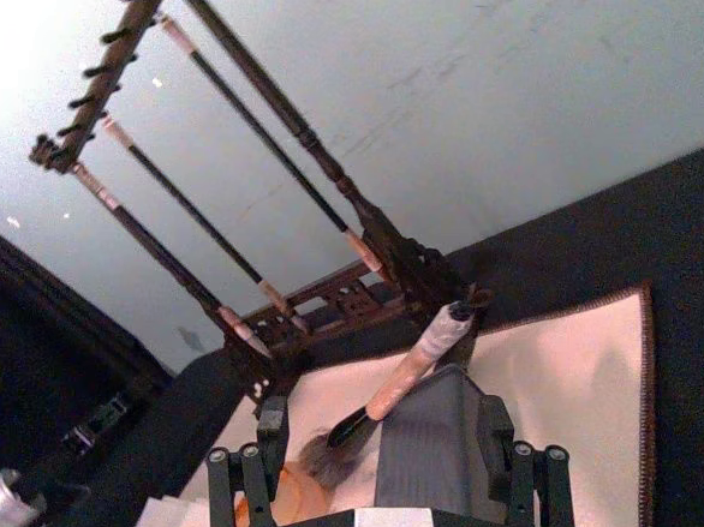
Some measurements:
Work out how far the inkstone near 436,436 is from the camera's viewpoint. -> approximately 25 cm
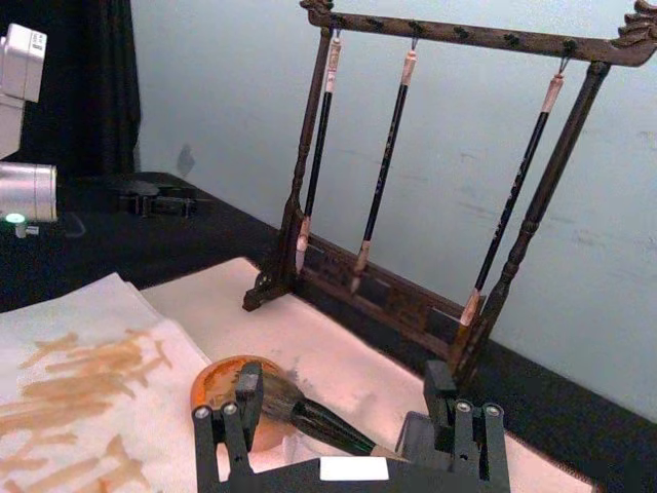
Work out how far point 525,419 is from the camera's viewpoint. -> approximately 42 cm
